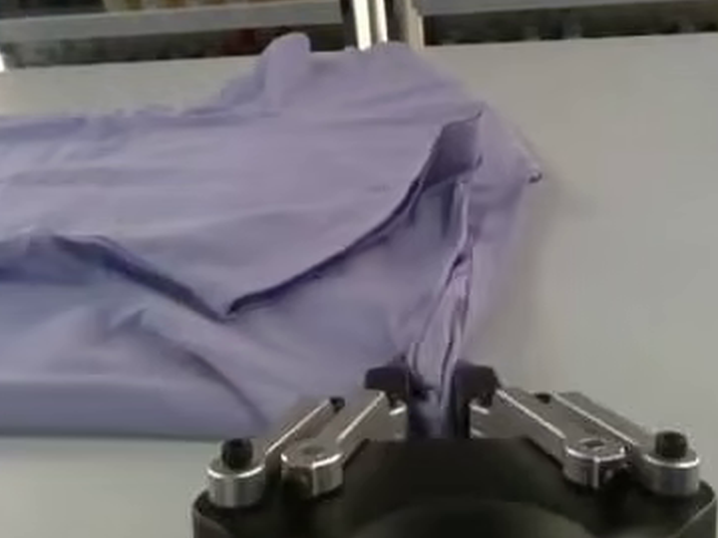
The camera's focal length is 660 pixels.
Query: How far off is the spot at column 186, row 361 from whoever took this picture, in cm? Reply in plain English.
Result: Along the camera's viewing axis, the spot at column 186, row 361 is 25 centimeters out.
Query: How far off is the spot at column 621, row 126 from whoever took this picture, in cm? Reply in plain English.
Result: Along the camera's viewing axis, the spot at column 621, row 126 is 39 centimeters out.
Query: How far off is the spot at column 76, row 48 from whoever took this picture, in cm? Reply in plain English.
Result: Along the camera's viewing axis, the spot at column 76, row 48 is 141 centimeters out.
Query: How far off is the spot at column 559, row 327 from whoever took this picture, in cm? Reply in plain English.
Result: Along the camera's viewing axis, the spot at column 559, row 327 is 25 centimeters out.
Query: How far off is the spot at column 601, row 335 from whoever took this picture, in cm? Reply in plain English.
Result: Along the camera's viewing axis, the spot at column 601, row 335 is 25 centimeters out.
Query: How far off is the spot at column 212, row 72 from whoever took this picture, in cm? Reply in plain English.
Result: Along the camera's viewing axis, the spot at column 212, row 72 is 55 centimeters out.
